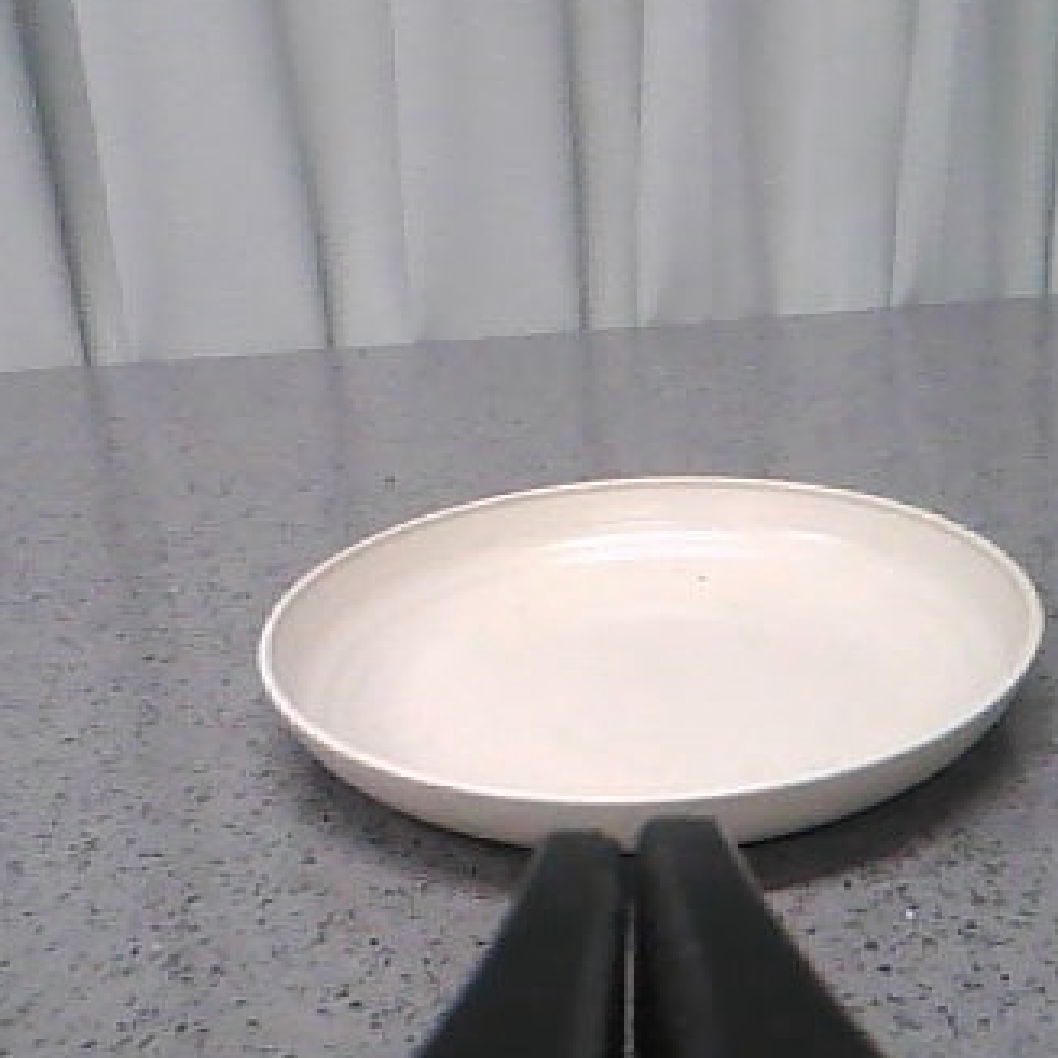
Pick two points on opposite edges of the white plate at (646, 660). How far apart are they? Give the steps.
Actual span ≈ 18.3 cm
Edges: (257, 666), (1036, 655)
Span in pixels = √((1036 − 257)² + (666 − 655)²) = 779 px
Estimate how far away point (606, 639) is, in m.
0.447
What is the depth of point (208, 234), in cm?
78.8
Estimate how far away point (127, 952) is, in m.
0.330
